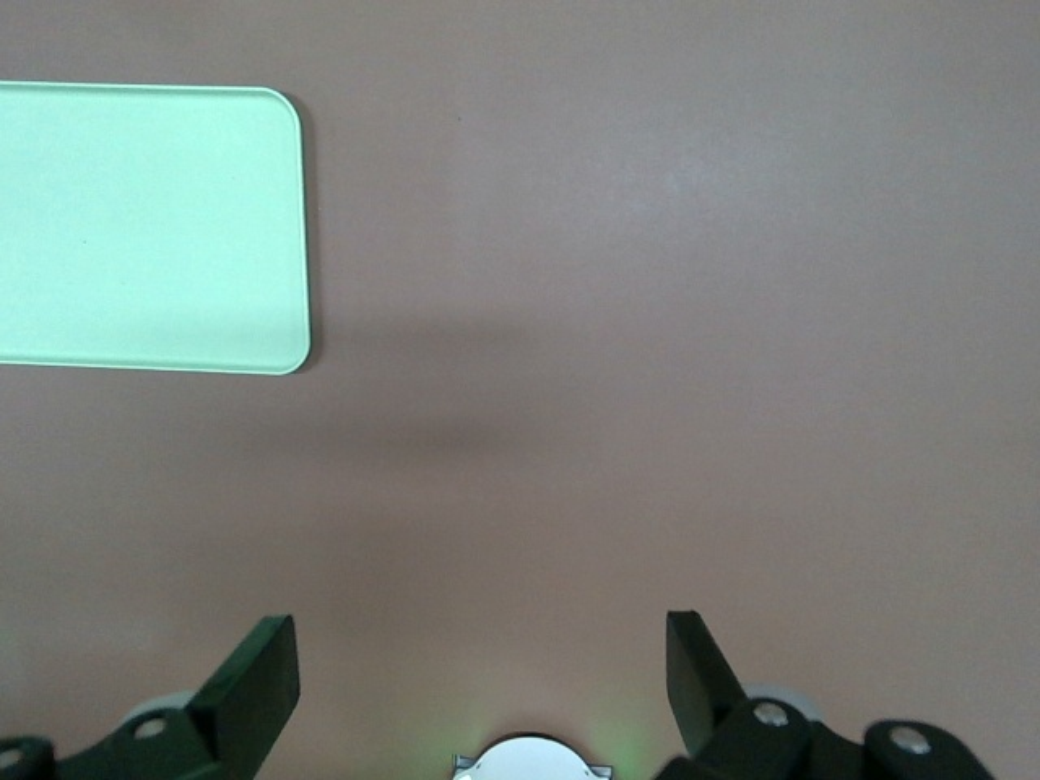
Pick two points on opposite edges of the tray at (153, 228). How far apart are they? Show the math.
Physical size ~ 26.7 cm
Edge pixels: (151, 367), (158, 86)
Size in the image = sqrt((158 - 151)**2 + (367 - 86)**2) = 281 px
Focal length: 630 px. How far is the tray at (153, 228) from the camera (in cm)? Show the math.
Depth = focal length * physical size / size in the image = 630 * 26.7 / 281 = 59.9 cm
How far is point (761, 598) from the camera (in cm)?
66.3
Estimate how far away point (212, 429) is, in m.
0.653
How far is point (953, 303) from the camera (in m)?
0.583
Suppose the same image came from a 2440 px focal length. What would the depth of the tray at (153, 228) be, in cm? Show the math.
Depth = focal length * physical size / size in the image = 2440 * 26.7 / 281 = 231.8 cm
